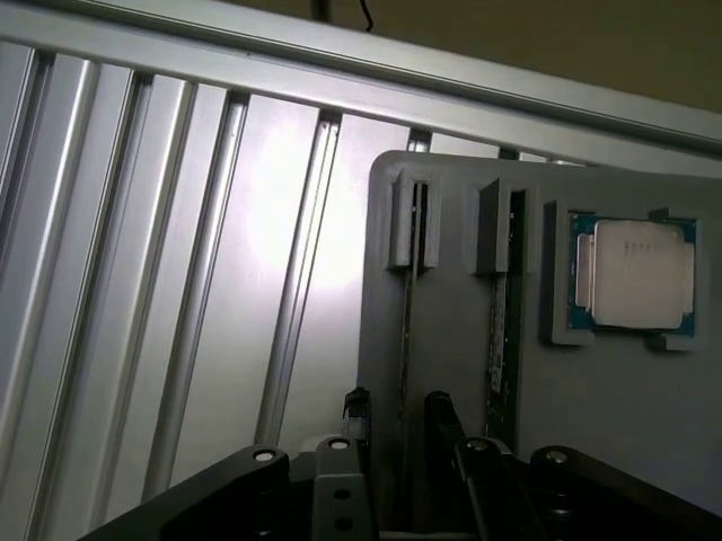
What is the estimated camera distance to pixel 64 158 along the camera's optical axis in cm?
17.9

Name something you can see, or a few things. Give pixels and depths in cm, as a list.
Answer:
- ram (406,326): 17.3 cm
- processor chip (634,276): 17.1 cm

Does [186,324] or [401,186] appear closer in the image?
[401,186]

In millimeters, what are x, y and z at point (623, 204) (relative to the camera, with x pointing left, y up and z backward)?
(-110, 30, -184)

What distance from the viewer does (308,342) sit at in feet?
0.596

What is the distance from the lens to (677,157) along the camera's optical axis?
196 millimetres

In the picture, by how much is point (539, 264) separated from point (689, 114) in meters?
0.103

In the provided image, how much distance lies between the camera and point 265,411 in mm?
183

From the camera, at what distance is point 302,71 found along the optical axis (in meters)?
0.188

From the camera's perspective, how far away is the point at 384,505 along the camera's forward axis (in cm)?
16.9

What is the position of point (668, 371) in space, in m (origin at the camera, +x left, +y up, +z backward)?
(-0.129, -0.040, -0.184)

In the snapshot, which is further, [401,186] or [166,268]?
[166,268]

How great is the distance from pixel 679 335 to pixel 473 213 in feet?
0.311

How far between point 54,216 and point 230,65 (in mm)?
95

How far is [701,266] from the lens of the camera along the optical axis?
17.6 centimetres

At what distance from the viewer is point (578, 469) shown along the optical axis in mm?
94

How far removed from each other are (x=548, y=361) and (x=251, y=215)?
0.136 m
